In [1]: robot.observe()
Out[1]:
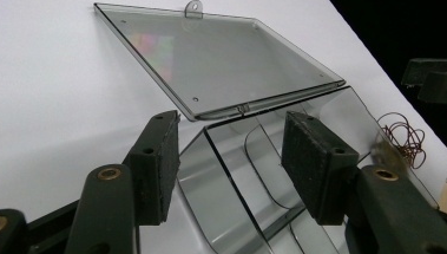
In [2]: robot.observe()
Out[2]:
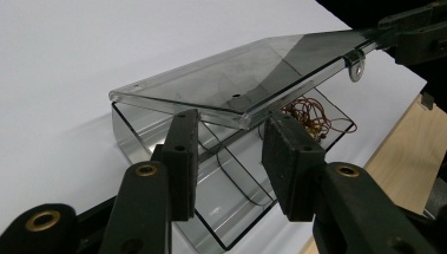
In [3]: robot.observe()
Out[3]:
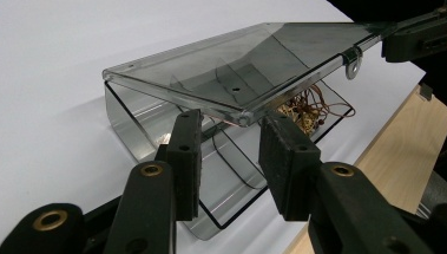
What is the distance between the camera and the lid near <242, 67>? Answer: The z-distance from the camera to the lid near <242, 67> is 16.6 centimetres.
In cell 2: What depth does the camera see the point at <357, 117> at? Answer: The point at <357, 117> has a depth from the camera of 33.8 centimetres.
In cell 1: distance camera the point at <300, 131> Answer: The point at <300, 131> is at a depth of 7.7 centimetres.
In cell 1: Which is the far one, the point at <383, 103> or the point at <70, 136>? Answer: As for the point at <383, 103> and the point at <70, 136>, the farther away is the point at <383, 103>.
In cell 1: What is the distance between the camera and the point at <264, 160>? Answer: The camera is separated from the point at <264, 160> by 19.3 centimetres.
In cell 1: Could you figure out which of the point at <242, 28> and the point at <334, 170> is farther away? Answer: Of the point at <242, 28> and the point at <334, 170>, the more distant from the viewpoint is the point at <242, 28>.
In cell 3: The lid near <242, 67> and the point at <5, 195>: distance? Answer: The Euclidean distance from the lid near <242, 67> to the point at <5, 195> measures 16.7 centimetres.
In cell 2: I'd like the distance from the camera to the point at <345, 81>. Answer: Measured from the camera, the point at <345, 81> is 38.2 centimetres away.
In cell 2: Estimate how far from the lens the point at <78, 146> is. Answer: The camera sees the point at <78, 146> at a depth of 19.3 centimetres.
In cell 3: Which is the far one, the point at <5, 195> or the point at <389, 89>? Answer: Comparing how far the point at <5, 195> and the point at <389, 89> are from the camera, the farther is the point at <389, 89>.
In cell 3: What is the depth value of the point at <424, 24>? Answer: The range from the camera to the point at <424, 24> is 20.5 centimetres.
